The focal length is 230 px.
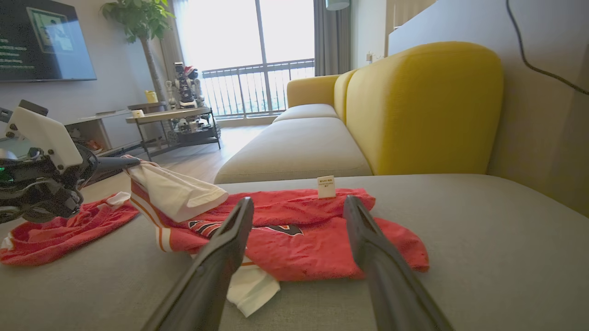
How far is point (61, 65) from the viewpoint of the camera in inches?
82.18

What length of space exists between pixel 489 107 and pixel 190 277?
2.579 feet

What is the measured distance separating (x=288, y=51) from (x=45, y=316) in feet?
13.629

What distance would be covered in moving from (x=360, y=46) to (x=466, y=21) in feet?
7.164

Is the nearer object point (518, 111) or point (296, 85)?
point (518, 111)

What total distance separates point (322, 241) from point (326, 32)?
3863 millimetres

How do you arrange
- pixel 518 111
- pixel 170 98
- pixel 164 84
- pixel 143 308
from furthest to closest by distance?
pixel 164 84
pixel 170 98
pixel 518 111
pixel 143 308

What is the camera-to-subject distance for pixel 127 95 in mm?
2920

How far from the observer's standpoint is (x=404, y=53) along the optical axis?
24.89 inches

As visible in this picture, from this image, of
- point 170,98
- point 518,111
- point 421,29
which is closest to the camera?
point 518,111

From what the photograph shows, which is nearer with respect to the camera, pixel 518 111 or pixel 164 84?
pixel 518 111

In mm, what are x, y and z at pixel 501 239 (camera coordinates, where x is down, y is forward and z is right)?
(77, 306, 287)

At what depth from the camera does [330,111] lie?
2068 millimetres

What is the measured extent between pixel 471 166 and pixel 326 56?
3409 millimetres

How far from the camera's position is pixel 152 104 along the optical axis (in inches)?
109.65

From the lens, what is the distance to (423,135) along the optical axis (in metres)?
0.642

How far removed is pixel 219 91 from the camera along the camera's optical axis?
4.059 meters

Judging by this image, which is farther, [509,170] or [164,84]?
[164,84]

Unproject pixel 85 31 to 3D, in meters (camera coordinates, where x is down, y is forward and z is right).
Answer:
(-1.700, 2.377, -2.315)

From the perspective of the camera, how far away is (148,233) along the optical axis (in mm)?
393

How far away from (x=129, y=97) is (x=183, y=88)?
819 mm

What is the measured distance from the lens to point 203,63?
391.7cm

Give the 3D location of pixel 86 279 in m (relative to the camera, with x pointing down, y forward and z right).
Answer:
(0.135, 0.309, -0.295)
